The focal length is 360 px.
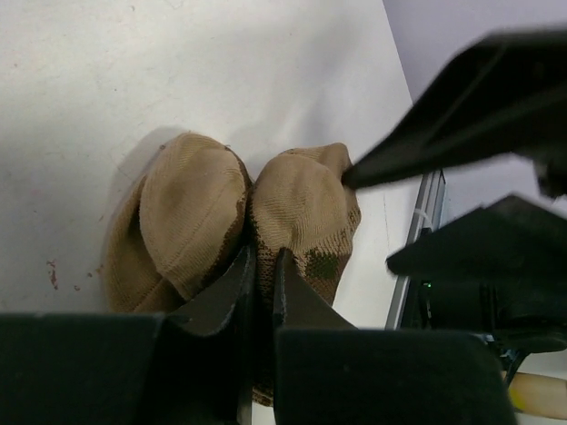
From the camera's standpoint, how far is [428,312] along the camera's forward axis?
36.6cm

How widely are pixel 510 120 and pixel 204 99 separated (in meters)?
0.124

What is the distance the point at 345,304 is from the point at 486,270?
0.121 m

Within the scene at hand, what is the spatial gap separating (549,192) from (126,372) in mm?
205

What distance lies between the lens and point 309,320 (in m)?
0.076

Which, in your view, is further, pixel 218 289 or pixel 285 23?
pixel 285 23

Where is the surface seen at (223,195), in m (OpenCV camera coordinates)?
(-0.021, -0.006, 0.127)

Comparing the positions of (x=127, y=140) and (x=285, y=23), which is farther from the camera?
(x=285, y=23)

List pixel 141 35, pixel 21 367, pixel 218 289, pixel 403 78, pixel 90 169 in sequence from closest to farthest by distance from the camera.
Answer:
1. pixel 21 367
2. pixel 218 289
3. pixel 90 169
4. pixel 141 35
5. pixel 403 78

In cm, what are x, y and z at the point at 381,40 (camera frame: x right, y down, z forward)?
(11.5, -20.3, 41.6)

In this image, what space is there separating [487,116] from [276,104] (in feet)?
0.395

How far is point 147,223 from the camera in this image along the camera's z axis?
109 mm

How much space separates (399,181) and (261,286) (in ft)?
0.243

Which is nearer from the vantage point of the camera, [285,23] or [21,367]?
[21,367]

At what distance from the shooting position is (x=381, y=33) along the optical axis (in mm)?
420

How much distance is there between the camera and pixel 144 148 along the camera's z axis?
0.137 meters

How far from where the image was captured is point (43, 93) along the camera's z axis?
109 millimetres

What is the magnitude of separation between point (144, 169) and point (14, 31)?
2.18 inches

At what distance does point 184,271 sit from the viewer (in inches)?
4.35

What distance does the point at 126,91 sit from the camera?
0.436 feet

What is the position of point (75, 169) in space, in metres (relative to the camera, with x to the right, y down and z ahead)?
(-0.067, -0.014, 0.114)

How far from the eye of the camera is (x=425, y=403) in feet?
0.095

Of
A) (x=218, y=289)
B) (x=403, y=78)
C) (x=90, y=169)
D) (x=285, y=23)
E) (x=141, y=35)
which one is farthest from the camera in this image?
(x=403, y=78)
